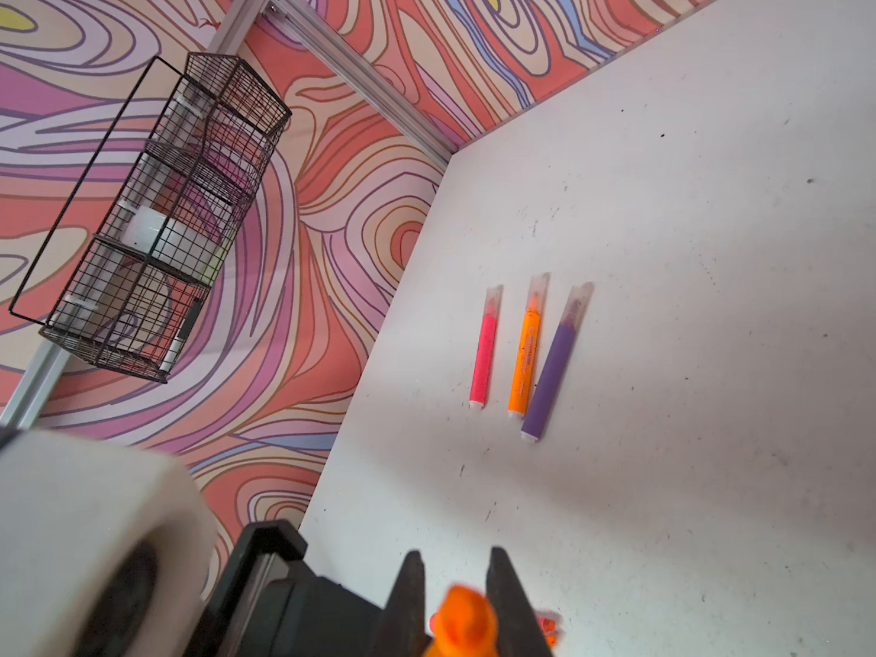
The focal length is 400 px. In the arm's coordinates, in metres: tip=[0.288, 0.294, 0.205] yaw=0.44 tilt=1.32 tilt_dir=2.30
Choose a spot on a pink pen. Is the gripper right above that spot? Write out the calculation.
Pink pen: at (479, 393)
Going straight down, the gripper lands at: (445, 570)
Gap right in the image ≈ -0.147 m (measured in the arm's xy plane; from this camera angle, the point appears right of the landing spot)
Gap up in the image ≈ 0.206 m
Image right, in the arm's axes = (cos(yaw), sin(yaw)) = (cos(0.44), sin(0.44)) = (0.905, 0.426)
Image up, in the arm's axes = (-sin(yaw), cos(yaw)) = (-0.426, 0.905)
Move = gap right × image right + gap up × image up = -0.147 × (0.905, 0.426) + 0.206 × (-0.426, 0.905) = (-0.221, 0.124) m
Target = tip + move = (0.288, 0.294) + (-0.221, 0.124) = (0.067, 0.418) m
Length of the move = √((-0.221)² + 0.124²) = 0.253 m
Lined up (within 0.02 m)? 0.253 ≥ 0.02, so no
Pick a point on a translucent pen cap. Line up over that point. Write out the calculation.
Translucent pen cap: at (581, 292)
Going straight down, the gripper lands at: (445, 570)
Gap right in the image ≈ -0.017 m (measured in the arm's xy plane; from this camera angle, the point appears right of the landing spot)
Gap up in the image ≈ 0.239 m
Image right, in the arm's axes = (cos(yaw), sin(yaw)) = (cos(0.44), sin(0.44)) = (0.905, 0.426)
Image up, in the arm's axes = (-sin(yaw), cos(yaw)) = (-0.426, 0.905)
Move = gap right × image right + gap up × image up = -0.017 × (0.905, 0.426) + 0.239 × (-0.426, 0.905) = (-0.117, 0.209) m
Target = tip + move = (0.288, 0.294) + (-0.117, 0.209) = (0.171, 0.503) m
Length of the move = √((-0.117)² + 0.209²) = 0.240 m
Lined up already (within 0.02 m)? 0.240 ≥ 0.02, so no
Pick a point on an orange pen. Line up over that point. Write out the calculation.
Orange pen: at (538, 289)
Going straight down, the gripper lands at: (445, 570)
Gap right in the image ≈ -0.058 m (measured in the arm's xy plane; from this camera angle, the point appears right of the landing spot)
Gap up in the image ≈ 0.277 m
Image right, in the arm's axes = (cos(yaw), sin(yaw)) = (cos(0.44), sin(0.44)) = (0.905, 0.426)
Image up, in the arm's axes = (-sin(yaw), cos(yaw)) = (-0.426, 0.905)
Move = gap right × image right + gap up × image up = -0.058 × (0.905, 0.426) + 0.277 × (-0.426, 0.905) = (-0.170, 0.226) m
Target = tip + move = (0.288, 0.294) + (-0.170, 0.226) = (0.118, 0.520) m
Length of the move = √((-0.170)² + 0.226²) = 0.283 m
Lined up already (within 0.02 m)? 0.283 ≥ 0.02, so no
